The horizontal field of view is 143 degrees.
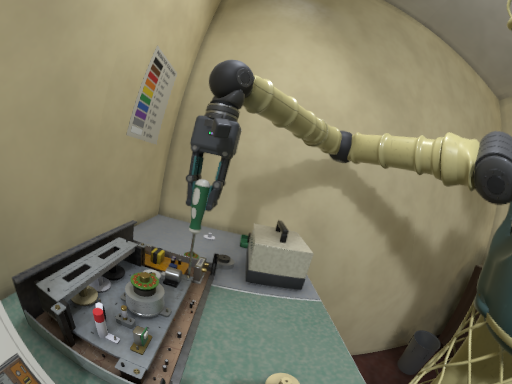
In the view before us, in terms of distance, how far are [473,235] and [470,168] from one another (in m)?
1.540

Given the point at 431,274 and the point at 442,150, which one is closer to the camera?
the point at 442,150

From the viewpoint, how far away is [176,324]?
26.4 cm

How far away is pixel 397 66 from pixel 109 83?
131.9 cm

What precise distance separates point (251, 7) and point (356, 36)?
58.2cm

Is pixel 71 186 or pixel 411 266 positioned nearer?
pixel 71 186

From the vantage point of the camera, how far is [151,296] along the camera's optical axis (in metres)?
0.242

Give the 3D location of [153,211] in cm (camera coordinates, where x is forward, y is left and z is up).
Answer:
(79.8, 43.9, -8.3)

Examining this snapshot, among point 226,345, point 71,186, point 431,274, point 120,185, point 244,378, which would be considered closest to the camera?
point 244,378

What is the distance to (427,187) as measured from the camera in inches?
34.85

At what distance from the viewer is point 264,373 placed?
21.3 centimetres

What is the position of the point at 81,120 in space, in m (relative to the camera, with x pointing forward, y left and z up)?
(0.296, 0.361, 0.148)

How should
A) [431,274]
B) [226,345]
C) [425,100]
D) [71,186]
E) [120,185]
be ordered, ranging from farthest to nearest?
[431,274]
[425,100]
[120,185]
[71,186]
[226,345]

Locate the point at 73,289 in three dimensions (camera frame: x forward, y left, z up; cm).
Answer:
(16.7, 23.6, -12.6)

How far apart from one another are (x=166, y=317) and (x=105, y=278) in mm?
138

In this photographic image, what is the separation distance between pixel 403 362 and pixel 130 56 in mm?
2059

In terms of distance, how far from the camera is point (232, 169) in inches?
33.30

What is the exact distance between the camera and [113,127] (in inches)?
16.39

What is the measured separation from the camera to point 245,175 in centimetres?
85.0

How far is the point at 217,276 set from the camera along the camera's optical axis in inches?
18.79

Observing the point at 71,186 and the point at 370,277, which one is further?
the point at 370,277

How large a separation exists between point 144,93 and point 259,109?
0.385 m

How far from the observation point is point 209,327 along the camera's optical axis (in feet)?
0.960
